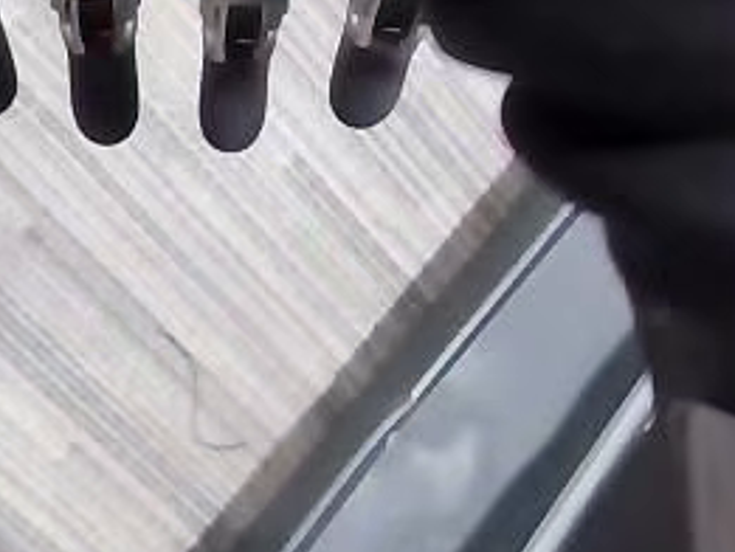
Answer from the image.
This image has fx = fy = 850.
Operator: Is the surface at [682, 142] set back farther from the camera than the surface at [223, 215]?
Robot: no
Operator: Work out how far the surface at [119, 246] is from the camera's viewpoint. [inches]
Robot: approx. 23.7 inches
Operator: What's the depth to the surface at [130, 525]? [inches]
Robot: approx. 23.3 inches
